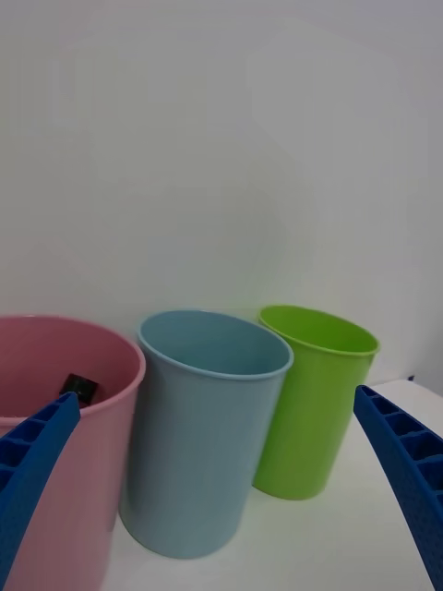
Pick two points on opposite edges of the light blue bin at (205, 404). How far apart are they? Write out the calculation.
Actual size ≈ 26.6 cm
Opposite edges: (148, 547), (226, 315)
Apparent size = √((226 − 148)² + (547 − 315)²) = 245 px
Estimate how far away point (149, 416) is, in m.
0.346
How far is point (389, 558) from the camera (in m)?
0.425
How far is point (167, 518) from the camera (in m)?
0.363
